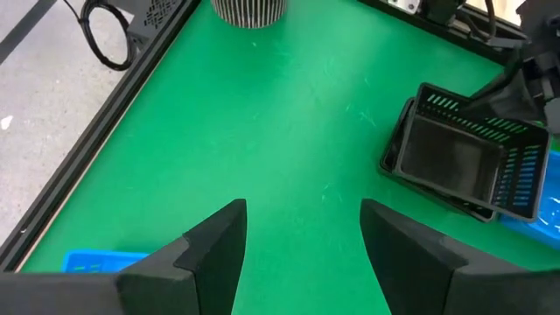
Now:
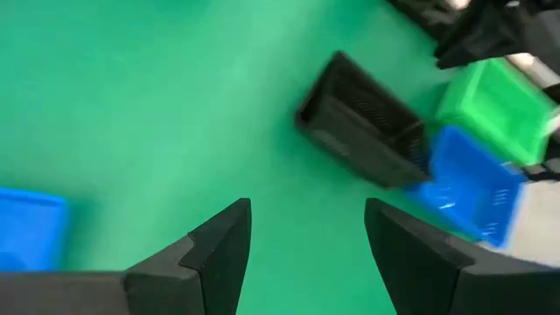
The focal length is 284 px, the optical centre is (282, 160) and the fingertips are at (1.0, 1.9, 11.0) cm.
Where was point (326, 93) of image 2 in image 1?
[407, 127]
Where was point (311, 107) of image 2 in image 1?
[393, 149]
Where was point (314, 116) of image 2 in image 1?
[397, 156]
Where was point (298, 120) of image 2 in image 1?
[382, 165]
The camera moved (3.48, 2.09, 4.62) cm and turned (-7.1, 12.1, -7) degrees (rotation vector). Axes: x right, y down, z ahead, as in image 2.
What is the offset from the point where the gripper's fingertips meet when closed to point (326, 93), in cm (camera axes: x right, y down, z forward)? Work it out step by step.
Match in image 1: (407, 127)
Lens distortion: small
Without the rotation = (407, 127) rotated by (7.1, -12.1, 7) degrees = (347, 105)
Disparity in x = 347 - 326 = 21 px
Pixels from centre = 347 - 282 = 65 px
Depth = (focal length · move right - pixels from centre · move ahead) / disparity = (284 · 3.48 - 65 · 4.62) / 21 = (988.32 - 300.3) / 21 = 688.02 / 21 = 32.8 cm
Right of the camera = (x - centre x) · depth / focal length = (326 - 282) · 32.8 / 284 = 5.1 cm
Down from the camera = (y - centre y) · depth / focal length = (93 - 160) · 32.8 / 284 = -7.7 cm
Offset = (right, down, depth) - fingertips = (5.1, -7.7, 32.8) - (1.0, 1.9, 11.0) = (4.1, -9.6, 21.8) cm
Would the fingertips close on that exact spot? no
